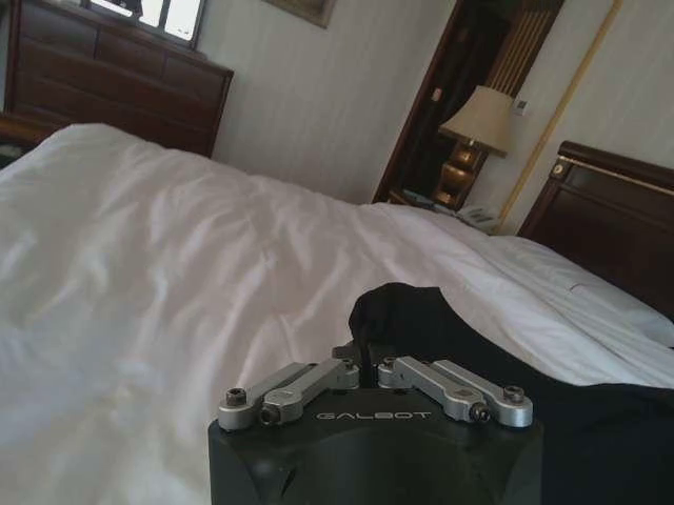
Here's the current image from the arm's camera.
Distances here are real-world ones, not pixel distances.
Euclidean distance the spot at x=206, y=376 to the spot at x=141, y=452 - 0.4 ft
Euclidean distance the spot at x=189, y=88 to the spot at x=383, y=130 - 5.6 ft
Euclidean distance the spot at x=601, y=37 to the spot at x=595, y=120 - 1.5 ft
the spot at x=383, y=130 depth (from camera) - 11.9 ft
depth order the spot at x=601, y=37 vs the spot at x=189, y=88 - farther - the spot at x=189, y=88
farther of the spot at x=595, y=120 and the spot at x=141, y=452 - the spot at x=595, y=120
